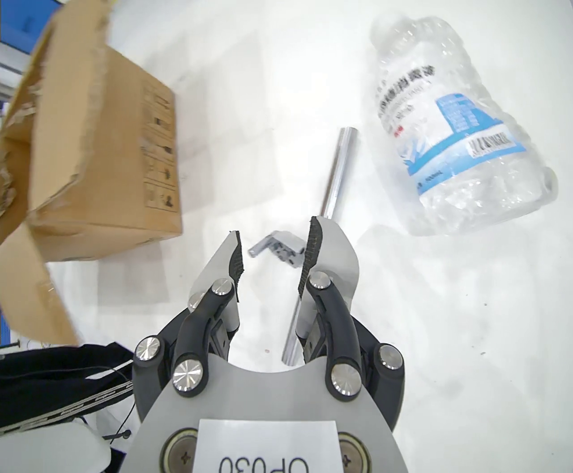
distance camera the point at 130,226
[millimeters]
252 mm.
How far is the point at 174,209 from me, looking through this camera (millimeters)?
308 mm.
the depth at the point at 173,204 (millimeters)?
309 mm.
